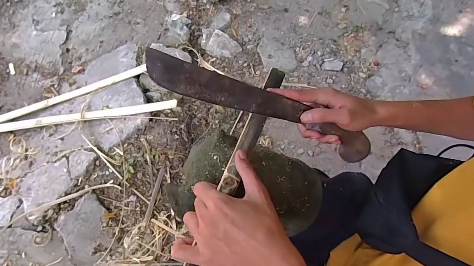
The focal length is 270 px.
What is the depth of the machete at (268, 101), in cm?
41.8
